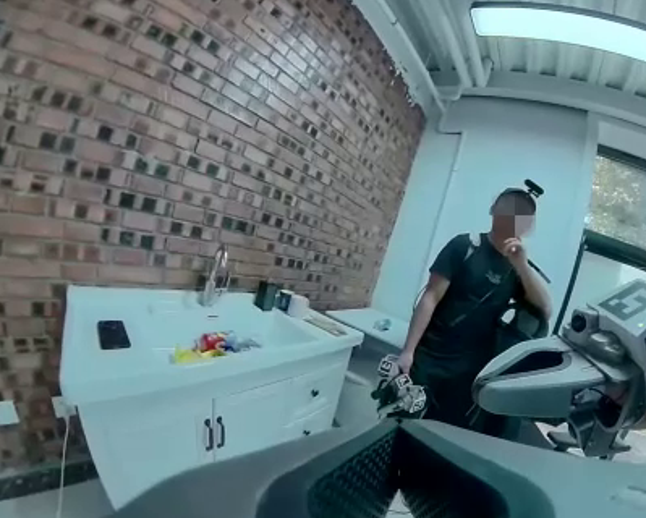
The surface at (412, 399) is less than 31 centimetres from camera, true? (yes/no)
No.

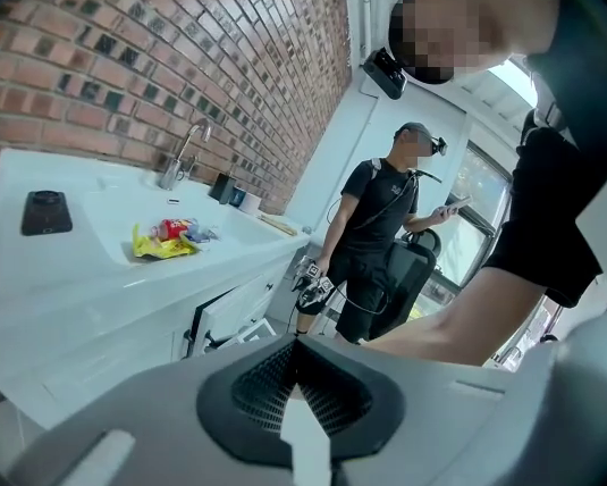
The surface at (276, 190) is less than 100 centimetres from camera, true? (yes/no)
No.

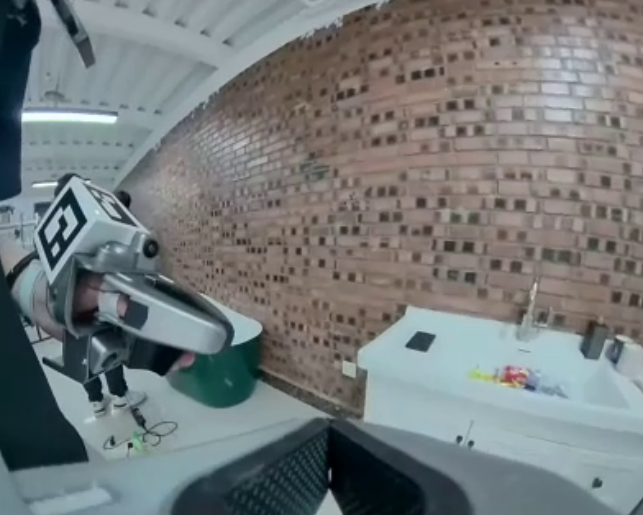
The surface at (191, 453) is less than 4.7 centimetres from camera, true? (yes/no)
No.

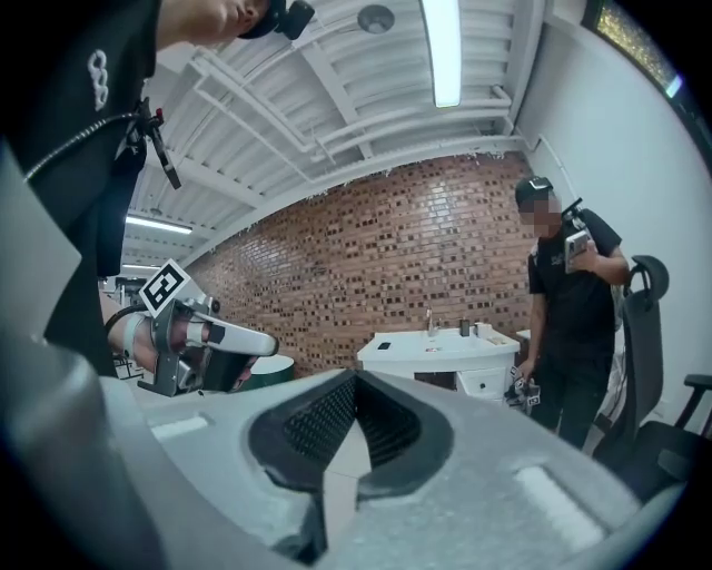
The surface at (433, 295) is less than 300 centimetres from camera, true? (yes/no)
Yes.

